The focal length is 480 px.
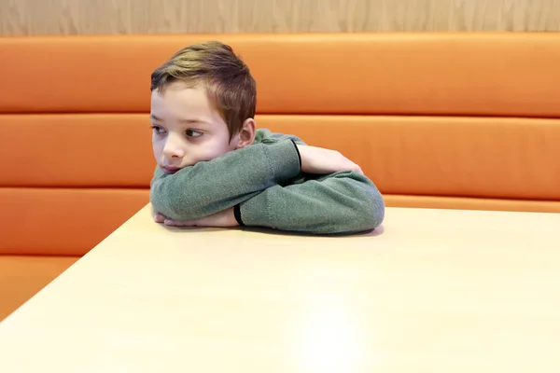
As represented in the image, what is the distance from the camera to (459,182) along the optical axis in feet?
4.05

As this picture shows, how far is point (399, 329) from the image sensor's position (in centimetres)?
47

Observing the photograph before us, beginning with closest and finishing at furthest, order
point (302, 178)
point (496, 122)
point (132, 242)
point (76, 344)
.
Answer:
point (76, 344) → point (132, 242) → point (302, 178) → point (496, 122)

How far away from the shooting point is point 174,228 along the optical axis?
779 mm

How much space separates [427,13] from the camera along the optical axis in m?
1.25

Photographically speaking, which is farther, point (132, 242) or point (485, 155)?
point (485, 155)

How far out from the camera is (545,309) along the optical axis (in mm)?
517

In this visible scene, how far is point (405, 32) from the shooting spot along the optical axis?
49.5 inches

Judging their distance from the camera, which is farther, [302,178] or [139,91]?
[139,91]

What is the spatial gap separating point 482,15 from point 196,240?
3.18 feet

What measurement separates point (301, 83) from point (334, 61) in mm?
98

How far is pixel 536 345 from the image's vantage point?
444 millimetres

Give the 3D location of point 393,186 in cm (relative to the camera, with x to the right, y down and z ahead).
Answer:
(29, 0, 126)

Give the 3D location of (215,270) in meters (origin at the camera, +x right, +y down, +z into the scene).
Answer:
(-0.08, 0.11, 0.61)

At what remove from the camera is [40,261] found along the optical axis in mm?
1373

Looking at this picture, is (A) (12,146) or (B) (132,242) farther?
(A) (12,146)

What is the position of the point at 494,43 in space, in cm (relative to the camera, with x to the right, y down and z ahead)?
(52, -35, 118)

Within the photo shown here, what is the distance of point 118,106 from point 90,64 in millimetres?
129

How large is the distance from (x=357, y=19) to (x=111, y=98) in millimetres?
684

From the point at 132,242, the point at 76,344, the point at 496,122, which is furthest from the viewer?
the point at 496,122

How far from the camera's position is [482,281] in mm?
587

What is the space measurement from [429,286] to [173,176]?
0.43 metres

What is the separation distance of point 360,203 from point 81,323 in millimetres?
433
